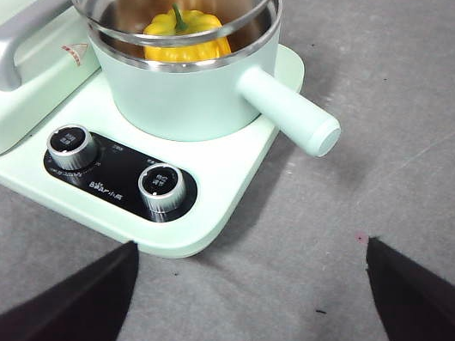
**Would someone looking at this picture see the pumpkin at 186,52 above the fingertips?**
Yes

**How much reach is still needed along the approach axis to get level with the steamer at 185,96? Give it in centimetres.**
18 centimetres

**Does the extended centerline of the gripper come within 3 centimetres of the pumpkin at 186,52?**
No

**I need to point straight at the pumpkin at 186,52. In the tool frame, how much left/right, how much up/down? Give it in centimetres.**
5 centimetres left, 4 centimetres up

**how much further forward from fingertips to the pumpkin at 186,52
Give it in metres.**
0.19 metres

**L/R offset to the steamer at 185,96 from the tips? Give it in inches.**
2 inches left

